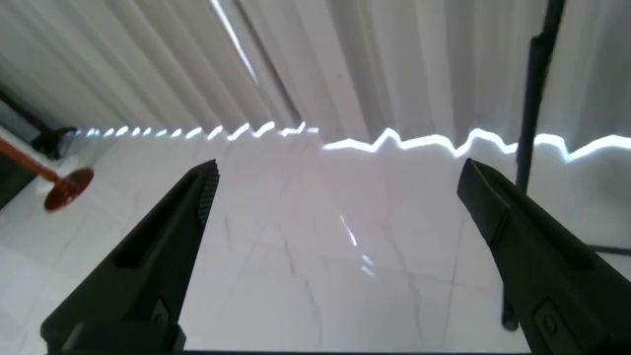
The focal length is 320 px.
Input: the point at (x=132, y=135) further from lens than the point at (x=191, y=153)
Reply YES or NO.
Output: YES
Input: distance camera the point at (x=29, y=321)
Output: 4.8 ft
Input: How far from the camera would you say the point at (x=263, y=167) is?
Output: 5.4 ft
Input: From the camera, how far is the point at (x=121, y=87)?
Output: 6.3 ft
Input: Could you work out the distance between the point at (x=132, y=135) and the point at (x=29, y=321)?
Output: 4.1 ft
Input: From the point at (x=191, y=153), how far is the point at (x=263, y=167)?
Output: 1.8 ft
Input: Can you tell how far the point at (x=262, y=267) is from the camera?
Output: 4.1 ft
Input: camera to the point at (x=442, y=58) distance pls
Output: 3.7 ft
